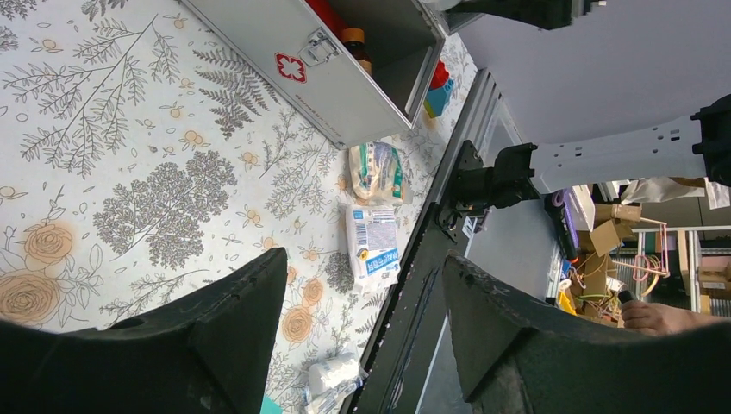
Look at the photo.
- the point at column 397, row 40 behind the point at column 68, row 38 (depth): 0.20 m.
- the point at column 160, row 234 distance from lens: 0.33 m.
- z offset the point at column 598, row 246 from the point at column 340, row 228: 2.58 m.
- the point at column 397, row 259 distance to camera: 0.52 m.
- direct distance the point at column 598, row 246–the point at column 397, row 259: 3.17 m.
- estimated depth of the point at column 635, row 385: 0.05 m.
- distance the point at column 397, row 40 to the point at column 635, row 385: 0.51 m.
